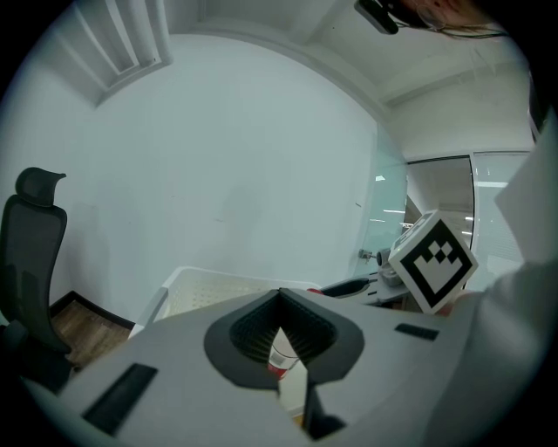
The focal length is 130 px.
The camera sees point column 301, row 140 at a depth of 808 mm.
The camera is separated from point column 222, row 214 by 692 mm.
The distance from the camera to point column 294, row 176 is 819 mm.
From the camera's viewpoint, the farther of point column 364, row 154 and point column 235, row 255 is point column 364, row 154.
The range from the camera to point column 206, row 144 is 611 mm.
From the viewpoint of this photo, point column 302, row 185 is 846 mm away.
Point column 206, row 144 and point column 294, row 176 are 559 mm apart.
